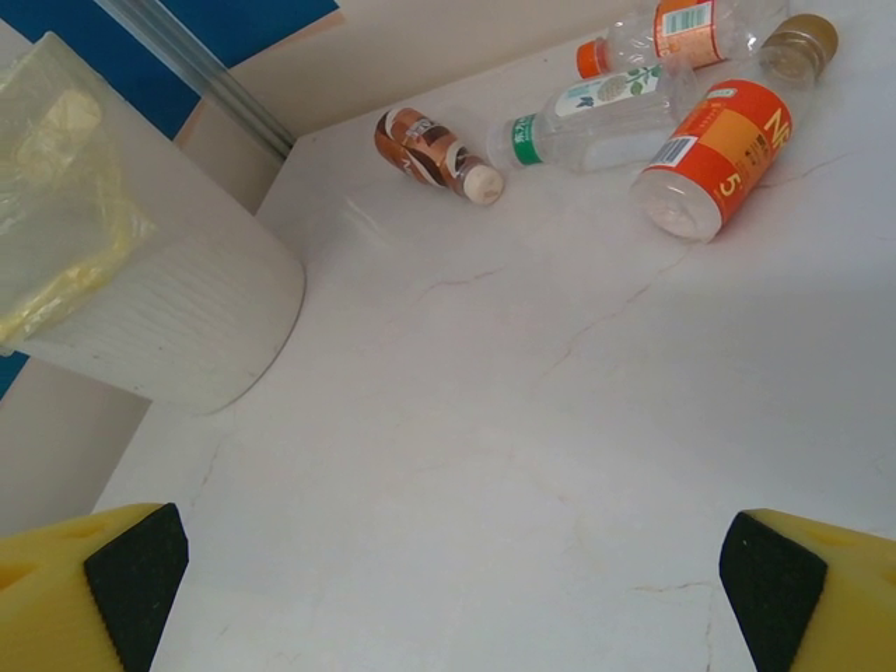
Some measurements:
Which side of the big orange-labelled bottle near x=714, y=156 is its near side to the gripper, left or right, as the camera sees it?
A: left B: right
-> A
If you read the photo like a line of Hebrew text, does the big orange-labelled bottle near x=714, y=156 come before or after the middle?
A: after B: before
-> B
